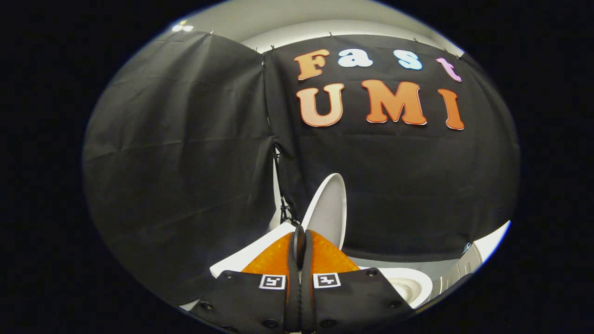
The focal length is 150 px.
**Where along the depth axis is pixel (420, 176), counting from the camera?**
Approx. 67.3 cm

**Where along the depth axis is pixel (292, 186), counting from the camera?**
Approx. 115.8 cm

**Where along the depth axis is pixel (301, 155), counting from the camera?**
Approx. 104.4 cm

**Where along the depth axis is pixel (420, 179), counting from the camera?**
Approx. 67.5 cm

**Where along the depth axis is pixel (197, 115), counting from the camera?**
Approx. 58.5 cm

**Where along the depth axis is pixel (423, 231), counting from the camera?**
Approx. 69.3 cm

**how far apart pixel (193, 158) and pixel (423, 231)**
Approx. 143.5 cm

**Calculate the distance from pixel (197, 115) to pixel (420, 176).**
Approx. 125.5 cm

